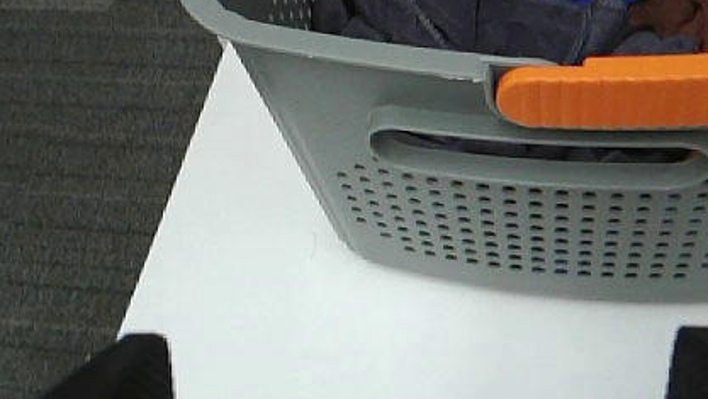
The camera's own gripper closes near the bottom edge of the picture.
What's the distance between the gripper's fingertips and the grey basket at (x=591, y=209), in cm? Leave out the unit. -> 21.8
